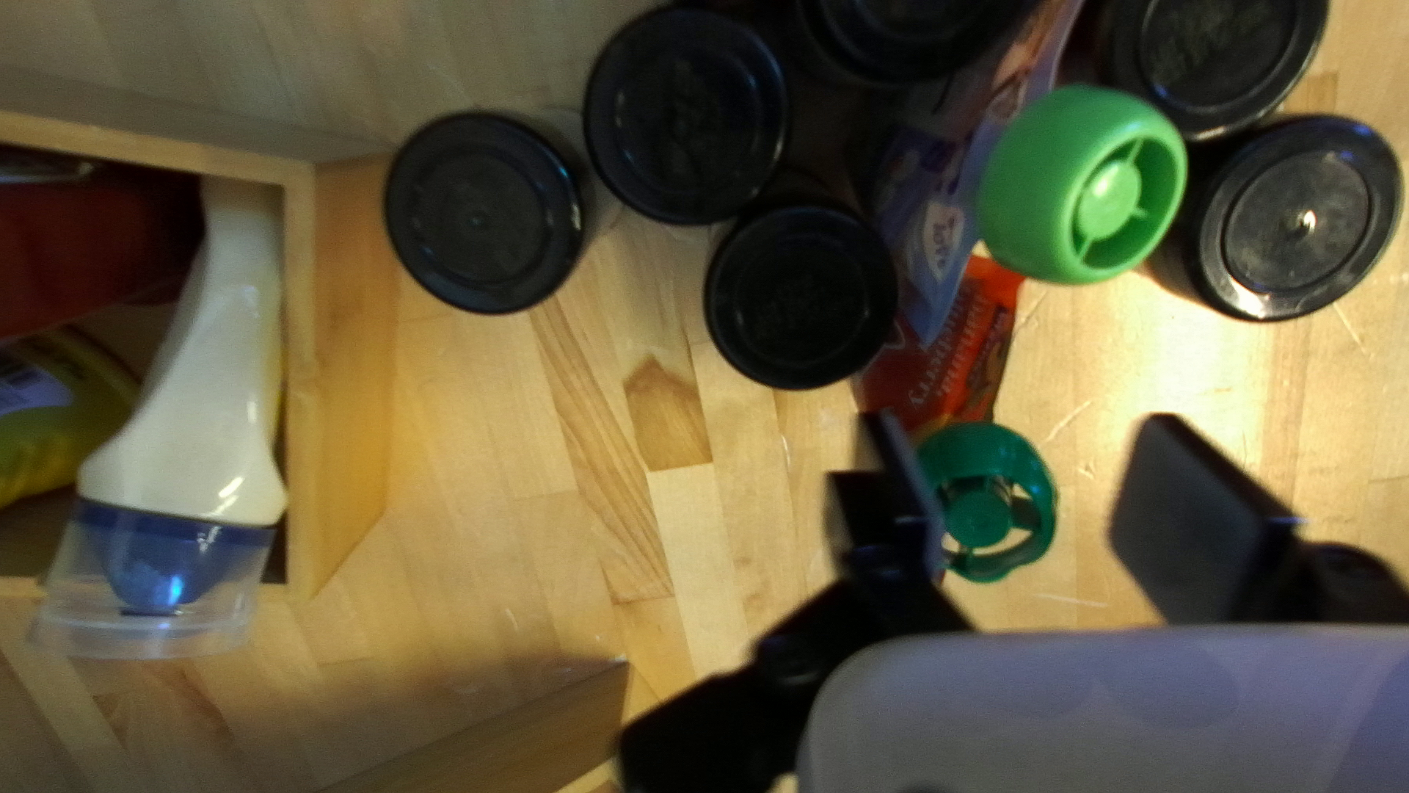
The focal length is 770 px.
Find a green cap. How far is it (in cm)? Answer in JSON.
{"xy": [1088, 164], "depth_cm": 12.2}
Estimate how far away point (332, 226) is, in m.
0.22
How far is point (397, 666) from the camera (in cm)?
35.1
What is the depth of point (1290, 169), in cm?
16.3
